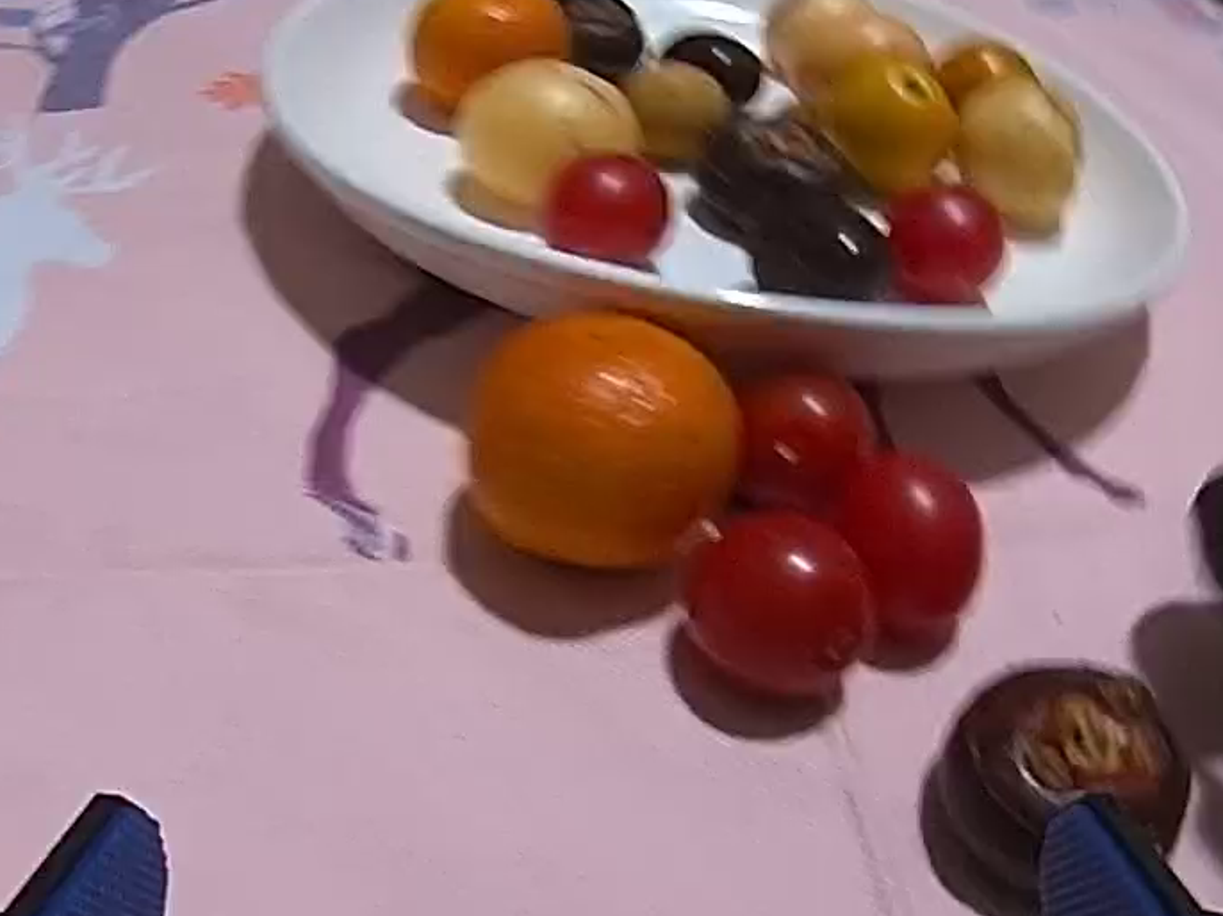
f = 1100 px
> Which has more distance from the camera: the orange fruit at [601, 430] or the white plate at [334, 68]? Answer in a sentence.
Between the orange fruit at [601, 430] and the white plate at [334, 68], the one that lies farther from the camera is the white plate.
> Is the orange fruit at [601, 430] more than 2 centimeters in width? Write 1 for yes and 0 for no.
1
